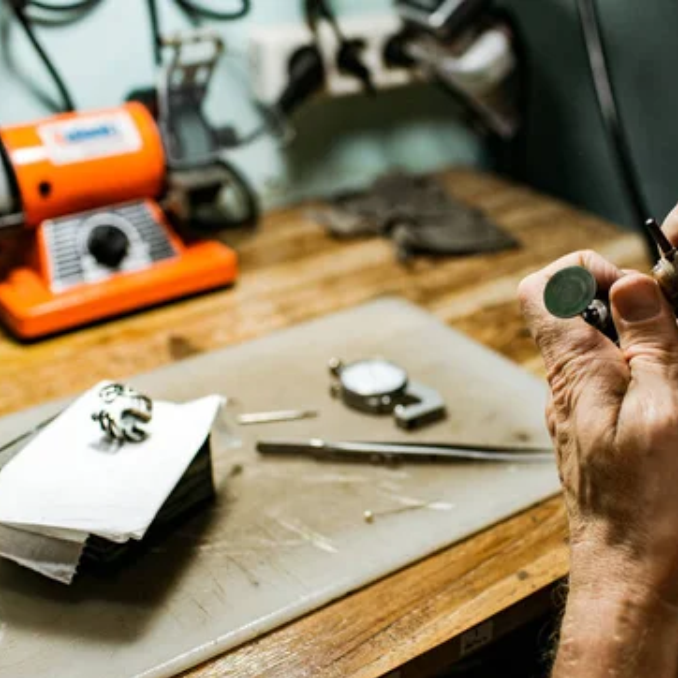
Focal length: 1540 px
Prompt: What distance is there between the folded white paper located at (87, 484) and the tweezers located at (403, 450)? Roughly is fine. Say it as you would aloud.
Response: six inches

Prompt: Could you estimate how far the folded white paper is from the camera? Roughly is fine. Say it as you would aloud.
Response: twenty-seven inches

